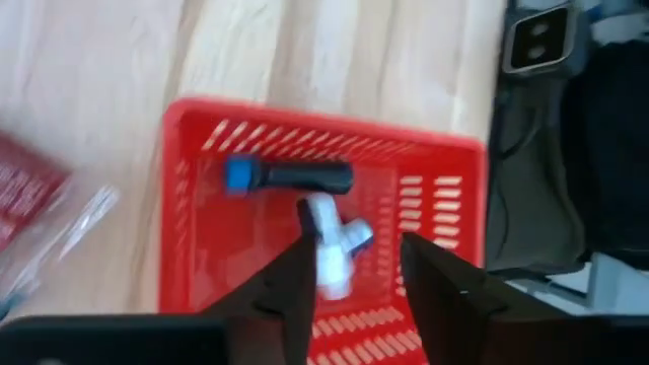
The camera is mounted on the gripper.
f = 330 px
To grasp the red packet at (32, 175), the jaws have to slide left.
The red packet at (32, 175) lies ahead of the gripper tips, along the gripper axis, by 1.1 centimetres.
